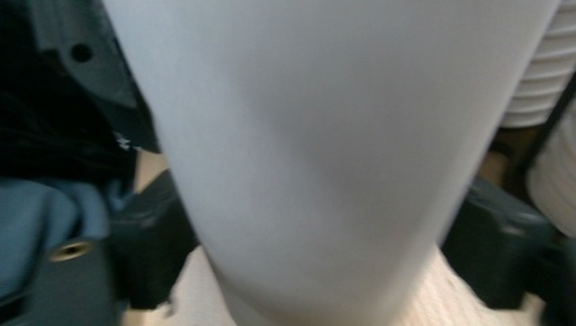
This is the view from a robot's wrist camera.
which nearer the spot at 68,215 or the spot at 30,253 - the spot at 30,253
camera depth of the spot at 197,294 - 20 centimetres
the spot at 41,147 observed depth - 25 centimetres
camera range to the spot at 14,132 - 24 centimetres
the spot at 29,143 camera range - 25 centimetres
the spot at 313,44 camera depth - 4 centimetres
